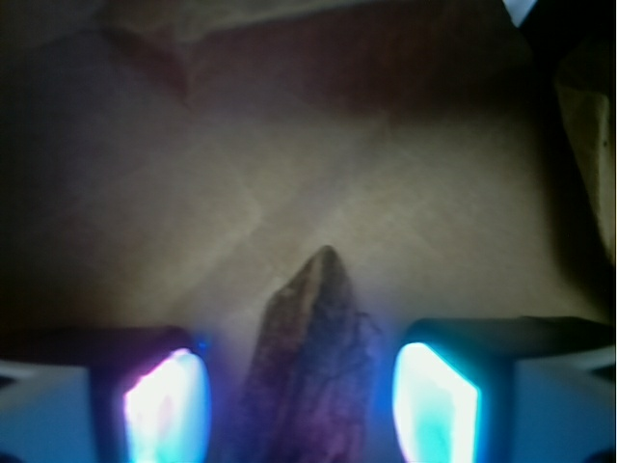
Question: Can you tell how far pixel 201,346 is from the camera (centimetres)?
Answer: 6.6 cm

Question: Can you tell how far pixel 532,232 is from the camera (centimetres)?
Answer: 7.1 cm

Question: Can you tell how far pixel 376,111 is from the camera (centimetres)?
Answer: 7.6 cm

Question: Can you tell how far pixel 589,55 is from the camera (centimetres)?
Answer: 7.1 cm

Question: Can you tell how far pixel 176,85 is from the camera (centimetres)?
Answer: 7.3 cm

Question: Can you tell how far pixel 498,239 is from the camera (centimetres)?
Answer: 7.1 cm

